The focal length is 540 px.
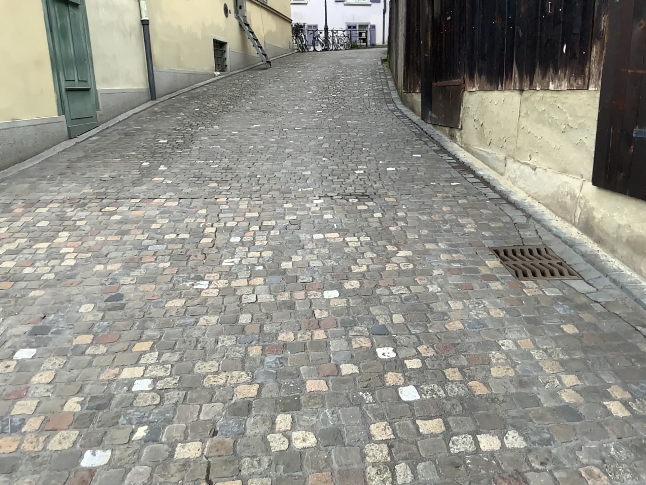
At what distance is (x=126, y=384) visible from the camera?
91.3 inches

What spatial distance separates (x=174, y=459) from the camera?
6.23 feet

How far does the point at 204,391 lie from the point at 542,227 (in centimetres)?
283

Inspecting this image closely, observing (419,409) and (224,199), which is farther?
(224,199)

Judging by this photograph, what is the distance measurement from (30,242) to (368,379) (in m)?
2.76

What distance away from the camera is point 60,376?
237 cm

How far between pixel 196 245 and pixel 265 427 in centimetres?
193

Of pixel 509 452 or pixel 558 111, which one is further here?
pixel 558 111

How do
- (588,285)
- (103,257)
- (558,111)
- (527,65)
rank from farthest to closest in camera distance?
1. (527,65)
2. (558,111)
3. (103,257)
4. (588,285)

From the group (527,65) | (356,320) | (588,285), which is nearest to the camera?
(356,320)

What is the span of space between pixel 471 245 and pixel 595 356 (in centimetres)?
135

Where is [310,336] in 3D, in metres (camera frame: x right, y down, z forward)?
(-0.04, 0.46, 2.66)

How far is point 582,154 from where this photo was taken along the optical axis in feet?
11.8

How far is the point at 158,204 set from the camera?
14.9ft

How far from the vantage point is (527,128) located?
14.6ft

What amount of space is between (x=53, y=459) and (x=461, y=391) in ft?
5.16

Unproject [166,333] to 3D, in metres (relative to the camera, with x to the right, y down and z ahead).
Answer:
(-0.76, 0.46, 2.70)

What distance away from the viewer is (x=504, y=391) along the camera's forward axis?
220 cm

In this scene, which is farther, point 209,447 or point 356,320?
point 356,320

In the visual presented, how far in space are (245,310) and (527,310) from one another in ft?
4.94

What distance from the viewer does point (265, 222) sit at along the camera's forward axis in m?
4.11

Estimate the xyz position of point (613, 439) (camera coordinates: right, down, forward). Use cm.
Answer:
(107, 71, 195)

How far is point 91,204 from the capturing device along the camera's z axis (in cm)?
456
